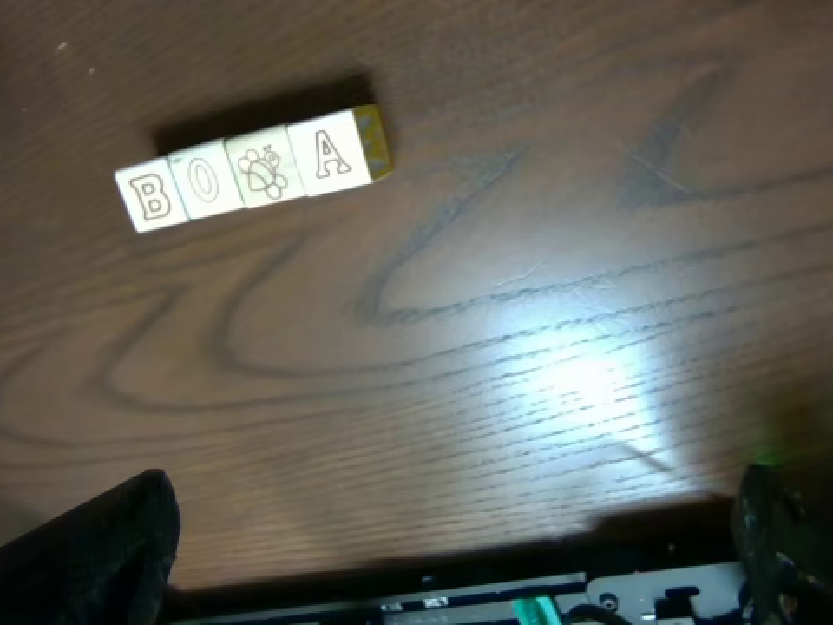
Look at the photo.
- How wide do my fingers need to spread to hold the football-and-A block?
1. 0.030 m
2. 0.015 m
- 1. 0.030 m
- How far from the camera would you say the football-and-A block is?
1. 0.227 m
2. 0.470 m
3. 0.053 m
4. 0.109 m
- 1. 0.227 m
